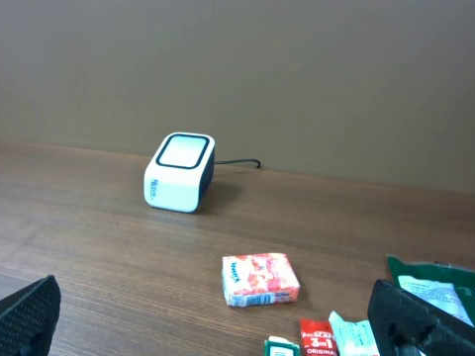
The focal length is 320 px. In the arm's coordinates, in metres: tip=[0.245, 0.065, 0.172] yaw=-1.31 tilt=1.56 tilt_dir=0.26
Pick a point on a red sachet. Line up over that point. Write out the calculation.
Red sachet: at (318, 335)
Where the gripper would land: below the picture
Gap right in the picture ≈ 0.096 m
Gap up in the picture ≈ 0.131 m
Picture right, in the arm's axes = (cos(yaw), sin(yaw)) = (cos(-1.31), sin(-1.31)) = (0.258, -0.966)
Picture up, in the arm's axes = (-sin(yaw), cos(yaw)) = (0.966, 0.258)
Move = gap right * picture right + gap up * picture up = 0.096 * (0.258, -0.966) + 0.131 * (0.966, 0.258) = (0.151, -0.059) m
New position = tip + move = (0.245, 0.065) + (0.151, -0.059) = (0.396, 0.006) m
Length of the move = sqrt(0.151^2 + (-0.059)^2) = 0.162 m
Lined up already (within 0.02 m)? 0.162 >= 0.02, so no
